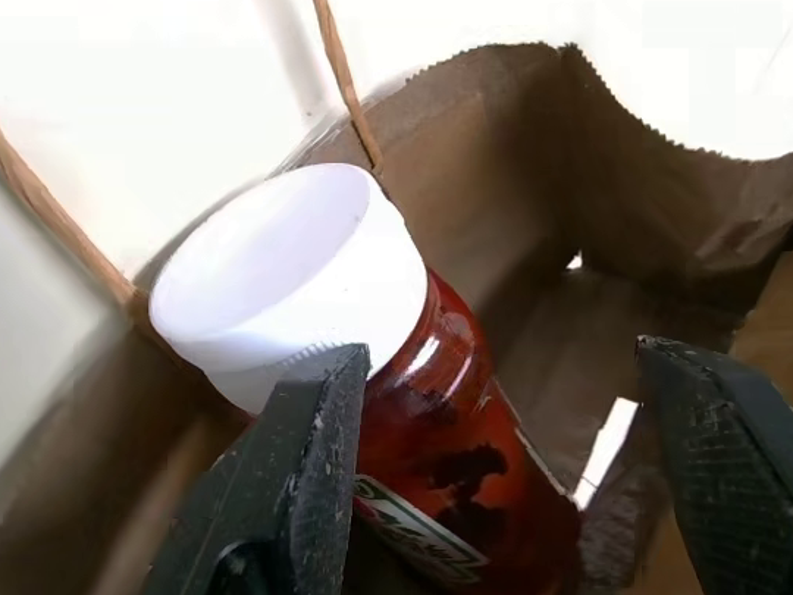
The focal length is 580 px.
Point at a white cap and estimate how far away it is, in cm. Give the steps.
Position in the image: (304, 266)
Opposite edges: (196, 364), (400, 215)
Apparent size = sqrt((400 - 196)^2 + (364 - 215)^2) = 253 px
Actual size: about 4.5 cm
Distance from the camera = focal length * actual size / apparent size = 580 * 4.5 / 253 = 10.3 cm
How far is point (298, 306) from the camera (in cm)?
9.4
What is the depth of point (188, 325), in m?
0.101
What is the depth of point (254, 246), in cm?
11.1
